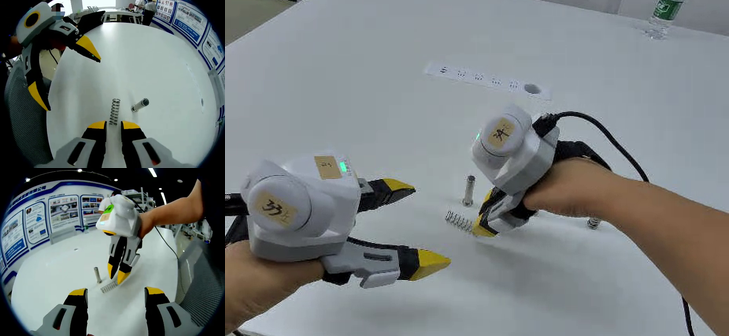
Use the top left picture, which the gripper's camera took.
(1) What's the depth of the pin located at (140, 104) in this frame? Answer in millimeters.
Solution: about 103 mm
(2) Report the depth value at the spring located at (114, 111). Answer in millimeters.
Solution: about 142 mm
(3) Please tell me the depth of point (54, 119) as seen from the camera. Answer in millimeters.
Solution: about 127 mm
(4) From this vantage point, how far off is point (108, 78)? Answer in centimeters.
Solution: about 17.9 cm
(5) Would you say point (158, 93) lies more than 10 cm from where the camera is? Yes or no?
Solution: yes
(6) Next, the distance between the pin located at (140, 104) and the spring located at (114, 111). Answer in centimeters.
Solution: about 5.9 cm
